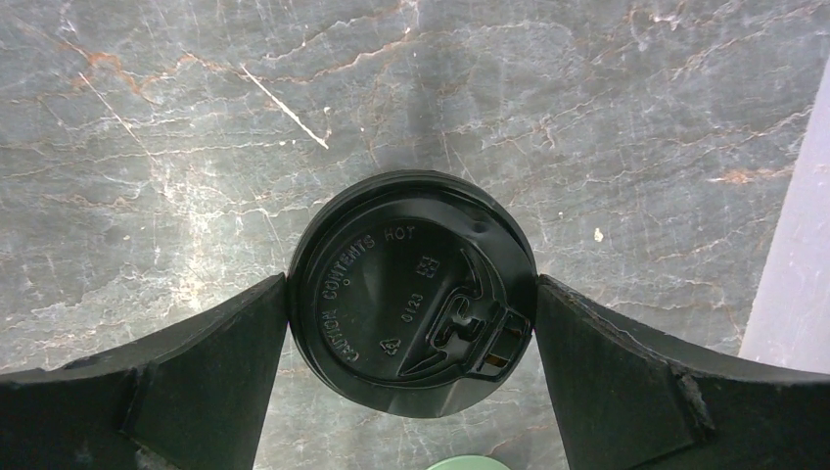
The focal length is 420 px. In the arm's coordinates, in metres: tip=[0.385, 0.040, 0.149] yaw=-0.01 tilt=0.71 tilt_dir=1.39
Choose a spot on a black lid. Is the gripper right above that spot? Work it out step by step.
Black lid: at (413, 271)
Where the gripper would land: (408, 283)
Gap right in the picture: about 0.000 m
Gap up in the picture: about 0.008 m
Picture right, in the arm's axes = (cos(yaw), sin(yaw)) = (cos(-0.01), sin(-0.01)) = (1.000, -0.010)
Picture up, in the arm's axes = (-sin(yaw), cos(yaw)) = (0.010, 1.000)
Move = gap right * picture right + gap up * picture up = 0.000 * (1.000, -0.010) + 0.008 * (0.010, 1.000) = (0.000, 0.008) m
Goal = tip + move = (0.385, 0.040) + (0.000, 0.008) = (0.385, 0.048) m
Length of the move = sqrt(0.000^2 + 0.008^2) = 0.008 m
Lined up (within 0.02 m)? 0.008 < 0.02, so yes
